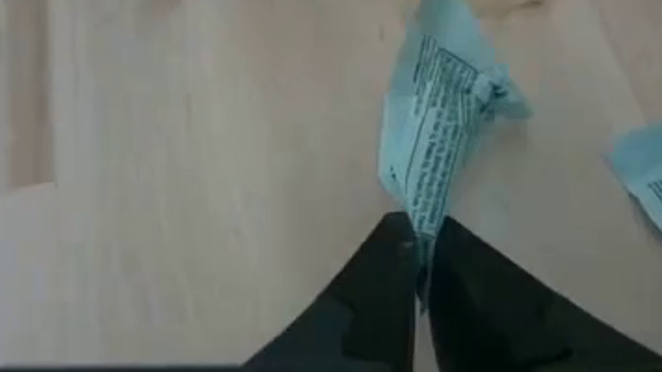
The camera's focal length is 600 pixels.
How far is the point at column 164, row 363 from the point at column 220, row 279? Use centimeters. 1.9cm
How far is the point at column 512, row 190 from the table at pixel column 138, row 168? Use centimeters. 8.2cm
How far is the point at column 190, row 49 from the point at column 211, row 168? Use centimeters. 3.2cm
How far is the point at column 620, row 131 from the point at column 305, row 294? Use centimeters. 7.4cm
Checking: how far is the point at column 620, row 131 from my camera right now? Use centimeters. 12.4cm
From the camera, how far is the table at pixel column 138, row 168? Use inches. 5.4in
